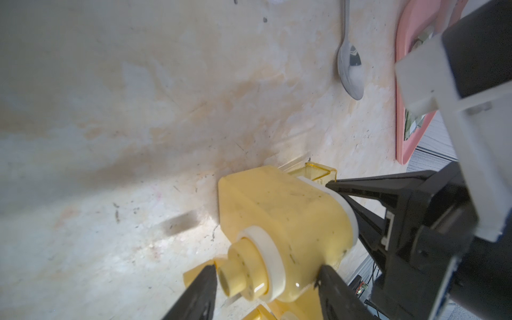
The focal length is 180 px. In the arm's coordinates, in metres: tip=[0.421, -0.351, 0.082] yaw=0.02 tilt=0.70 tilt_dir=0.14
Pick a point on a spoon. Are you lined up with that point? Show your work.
Spoon: at (349, 60)
Going straight down, the gripper lands at: (259, 266)
Gap right in the image ≈ 0.153 m
Gap up in the image ≈ 0.104 m
Image right, in the arm's axes = (cos(yaw), sin(yaw)) = (cos(0.02), sin(0.02)) = (1.000, 0.020)
Image up, in the arm's axes = (-sin(yaw), cos(yaw)) = (-0.020, 1.000)
Move = gap right × image right + gap up × image up = 0.153 × (1.000, 0.020) + 0.104 × (-0.020, 1.000) = (0.151, 0.107) m
Goal = tip + move = (0.421, -0.351) + (0.151, 0.107) = (0.572, -0.244) m
Length of the move = √(0.151² + 0.107²) = 0.185 m
Lined up (within 0.02 m)? 0.185 ≥ 0.02, so no
